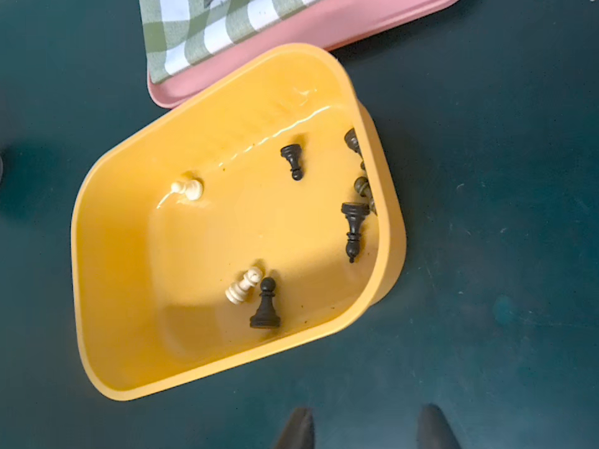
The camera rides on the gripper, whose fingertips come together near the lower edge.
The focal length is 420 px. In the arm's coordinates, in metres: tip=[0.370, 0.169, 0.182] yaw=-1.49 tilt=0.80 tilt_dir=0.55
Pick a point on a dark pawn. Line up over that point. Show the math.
Dark pawn: pixel (354, 212)
Where the gripper would land: (478, 354)
Offset right in the picture ≈ -0.072 m
Offset up in the picture ≈ 0.082 m
Picture right, in the arm's axes = (cos(yaw), sin(yaw)) = (cos(-1.49), sin(-1.49)) = (0.081, -0.997)
Picture up, in the arm's axes = (-sin(yaw), cos(yaw)) = (0.997, 0.081)
Move = offset right × picture right + offset up × picture up = -0.072 × (0.081, -0.997) + 0.082 × (0.997, 0.081) = (0.076, 0.078) m
New position = tip + move = (0.370, 0.169) + (0.076, 0.078) = (0.446, 0.247) m
Length of the move = √(0.076² + 0.078²) = 0.109 m
Already lined up (within 0.02 m)? 0.109 ≥ 0.02, so no
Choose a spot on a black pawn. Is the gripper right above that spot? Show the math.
Black pawn: pixel (267, 318)
Where the gripper would land: (478, 354)
Offset right in the picture ≈ -0.139 m
Offset up in the picture ≈ 0.016 m
Picture right, in the arm's axes = (cos(yaw), sin(yaw)) = (cos(-1.49), sin(-1.49)) = (0.081, -0.997)
Picture up, in the arm's axes = (-sin(yaw), cos(yaw)) = (0.997, 0.081)
Move = offset right × picture right + offset up × picture up = -0.139 × (0.081, -0.997) + 0.016 × (0.997, 0.081) = (0.005, 0.140) m
New position = tip + move = (0.370, 0.169) + (0.005, 0.140) = (0.375, 0.309) m
Length of the move = √(0.005² + 0.140²) = 0.140 m
Lined up (within 0.02 m)? 0.140 ≥ 0.02, so no
